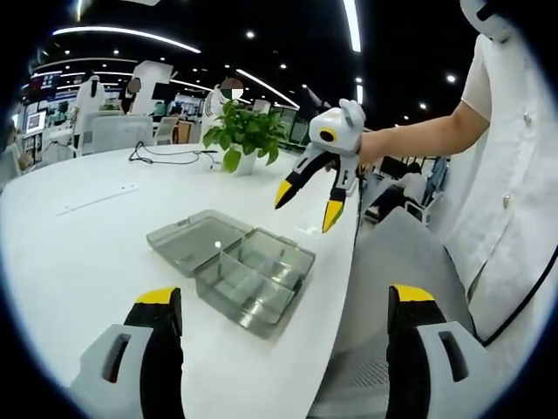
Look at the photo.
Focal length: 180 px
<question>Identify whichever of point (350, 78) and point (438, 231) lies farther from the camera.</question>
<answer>point (350, 78)</answer>
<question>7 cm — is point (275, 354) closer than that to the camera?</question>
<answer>no</answer>
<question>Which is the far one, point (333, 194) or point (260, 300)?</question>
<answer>point (333, 194)</answer>
